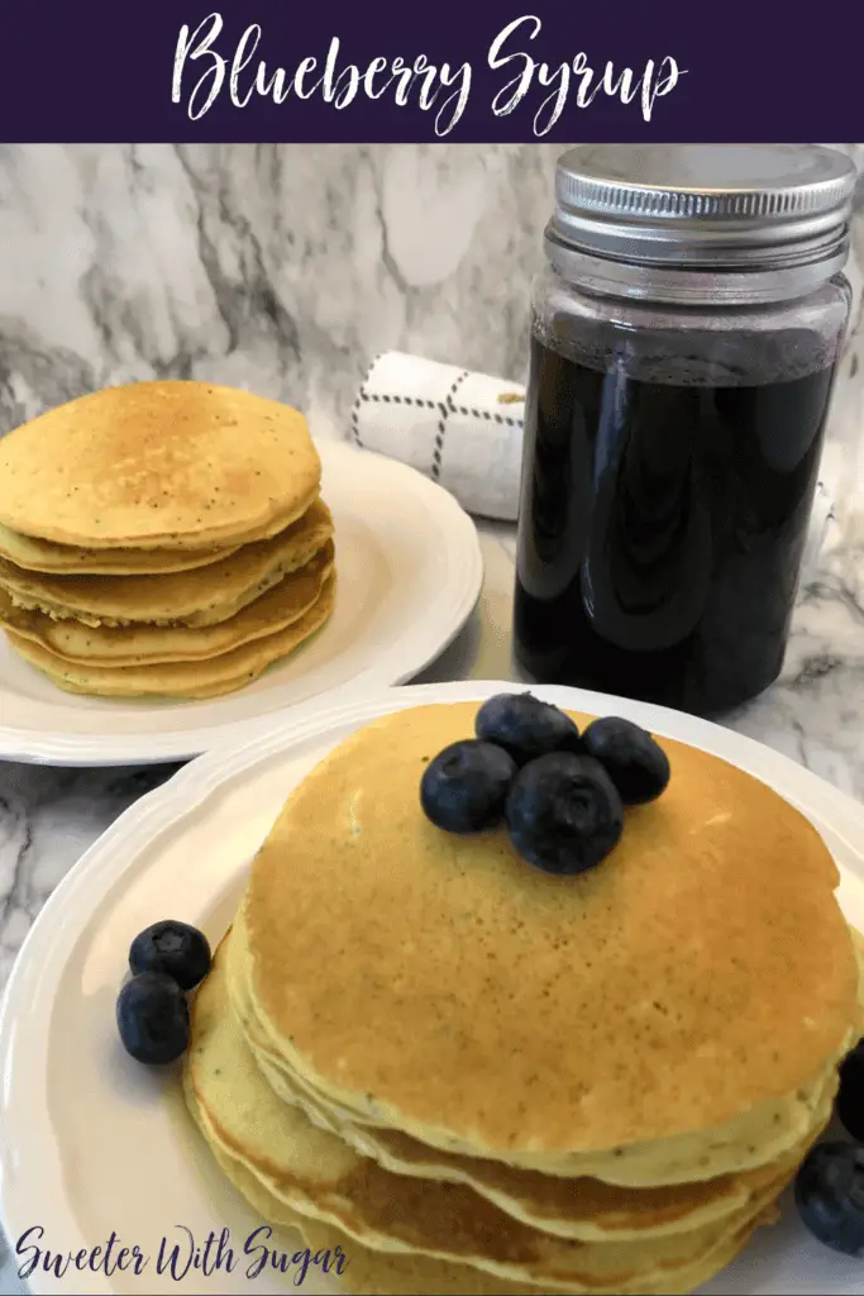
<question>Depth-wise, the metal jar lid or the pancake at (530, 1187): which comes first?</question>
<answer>The pancake</answer>
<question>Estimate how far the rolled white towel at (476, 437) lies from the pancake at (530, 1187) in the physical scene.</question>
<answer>29.5 centimetres</answer>
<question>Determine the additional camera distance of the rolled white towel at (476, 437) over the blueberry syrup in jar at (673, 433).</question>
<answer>15.9 centimetres</answer>
